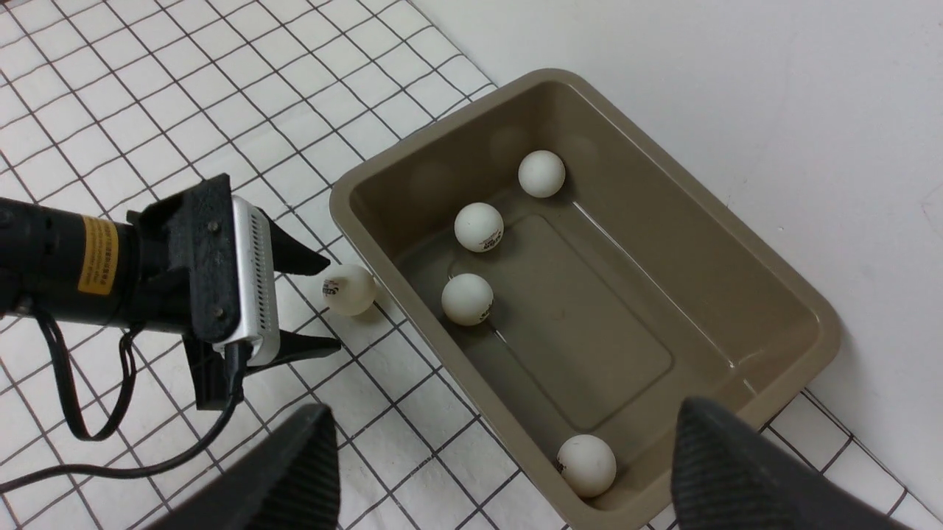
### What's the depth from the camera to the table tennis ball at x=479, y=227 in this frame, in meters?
0.533m

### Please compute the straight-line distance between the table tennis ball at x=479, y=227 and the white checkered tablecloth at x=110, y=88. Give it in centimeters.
39.1cm

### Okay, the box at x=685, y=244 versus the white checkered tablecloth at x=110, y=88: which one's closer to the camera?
the box

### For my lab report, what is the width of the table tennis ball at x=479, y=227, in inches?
1.6in

